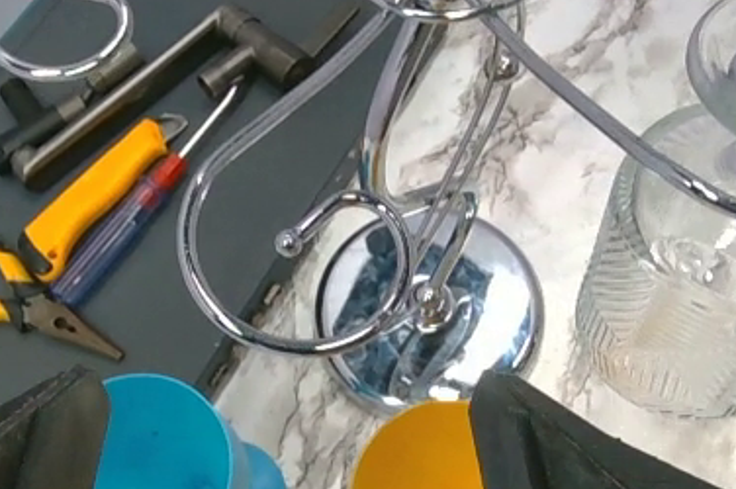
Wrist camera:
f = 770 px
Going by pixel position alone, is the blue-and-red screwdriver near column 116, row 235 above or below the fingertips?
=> above
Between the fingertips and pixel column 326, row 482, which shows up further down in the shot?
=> pixel column 326, row 482
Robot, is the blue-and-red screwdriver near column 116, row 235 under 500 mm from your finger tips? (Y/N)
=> Y
